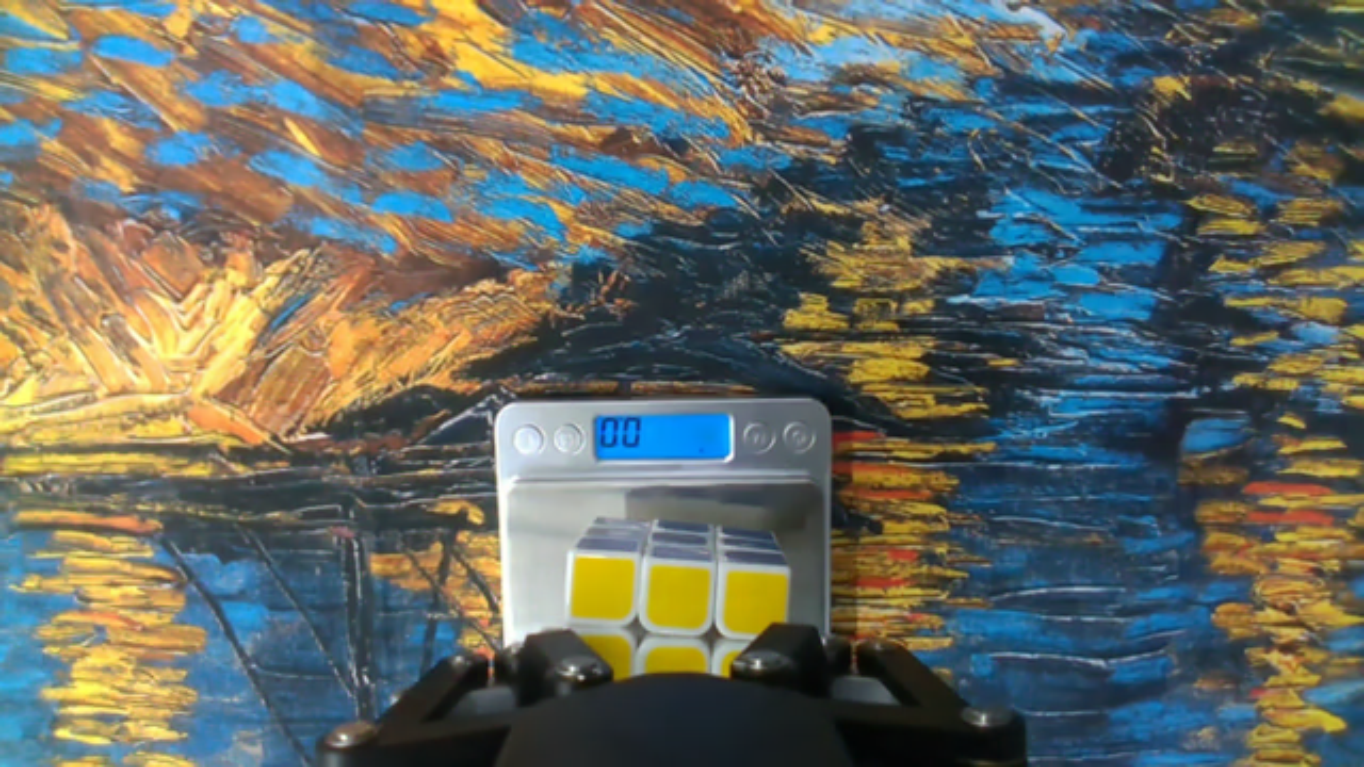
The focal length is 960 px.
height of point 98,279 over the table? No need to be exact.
0 mm.
